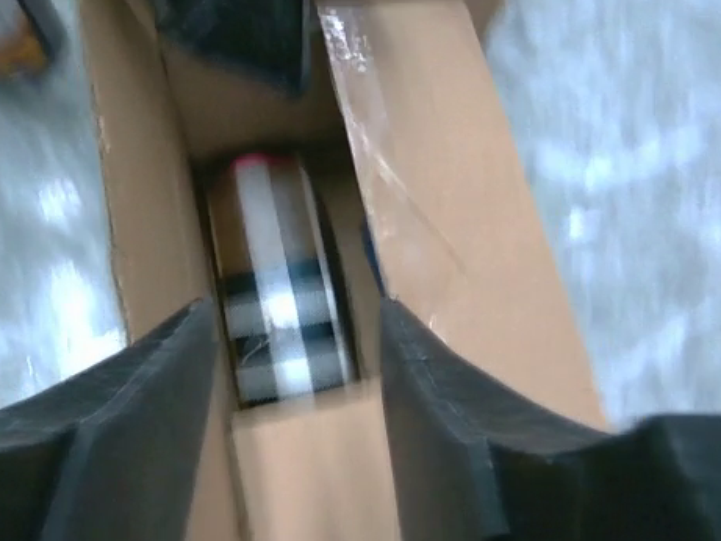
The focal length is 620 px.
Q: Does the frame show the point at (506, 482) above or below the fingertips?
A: In the frame, the point at (506, 482) is below the fingertips.
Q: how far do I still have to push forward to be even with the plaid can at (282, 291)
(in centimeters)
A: It's 10.9cm.
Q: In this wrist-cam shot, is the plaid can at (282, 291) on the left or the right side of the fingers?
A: Left for the plaid can at (282, 291).
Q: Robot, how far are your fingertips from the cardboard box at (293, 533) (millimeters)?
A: Distance is 131mm.
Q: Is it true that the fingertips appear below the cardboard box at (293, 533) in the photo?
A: No.
